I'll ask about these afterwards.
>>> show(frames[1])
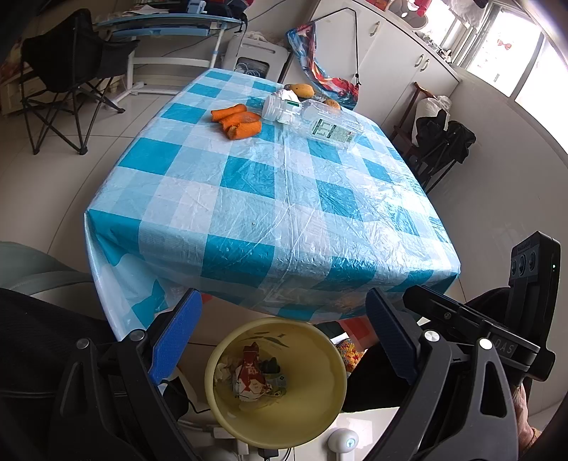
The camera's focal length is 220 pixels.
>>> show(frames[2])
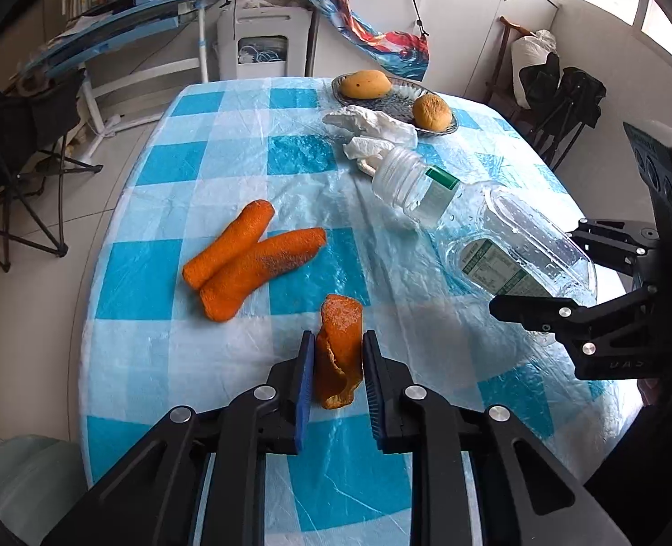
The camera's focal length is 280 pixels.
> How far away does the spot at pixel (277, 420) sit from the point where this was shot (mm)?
About 71 mm
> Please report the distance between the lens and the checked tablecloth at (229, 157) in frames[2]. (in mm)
About 202 mm
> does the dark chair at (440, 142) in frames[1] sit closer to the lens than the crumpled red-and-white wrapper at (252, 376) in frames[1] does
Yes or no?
No
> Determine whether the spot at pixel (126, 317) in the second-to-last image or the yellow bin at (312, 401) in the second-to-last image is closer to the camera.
The spot at pixel (126, 317) in the second-to-last image
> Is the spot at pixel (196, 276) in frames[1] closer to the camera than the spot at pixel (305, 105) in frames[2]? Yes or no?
Yes
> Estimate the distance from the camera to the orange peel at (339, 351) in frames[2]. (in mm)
About 113 mm
